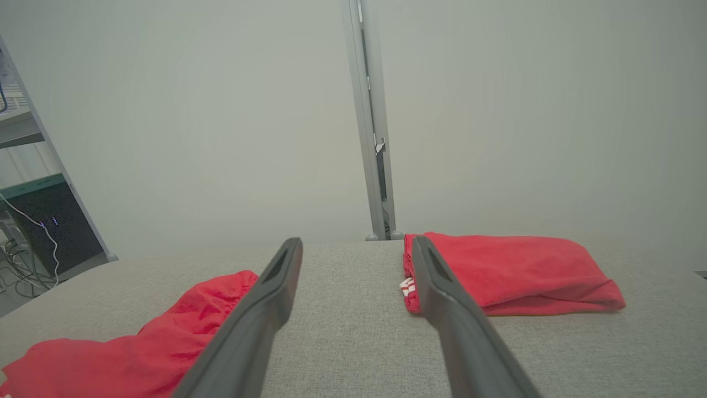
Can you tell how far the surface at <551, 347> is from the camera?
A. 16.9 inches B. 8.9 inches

B. 8.9 inches

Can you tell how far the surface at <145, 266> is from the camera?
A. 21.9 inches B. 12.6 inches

A. 21.9 inches

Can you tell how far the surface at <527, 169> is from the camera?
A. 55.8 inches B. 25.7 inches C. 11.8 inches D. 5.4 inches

B. 25.7 inches

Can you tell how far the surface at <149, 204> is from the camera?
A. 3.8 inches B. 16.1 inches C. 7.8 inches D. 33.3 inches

D. 33.3 inches

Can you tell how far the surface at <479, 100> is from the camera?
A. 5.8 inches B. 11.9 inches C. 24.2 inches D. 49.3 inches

C. 24.2 inches

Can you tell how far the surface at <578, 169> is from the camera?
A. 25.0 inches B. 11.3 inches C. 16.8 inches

A. 25.0 inches

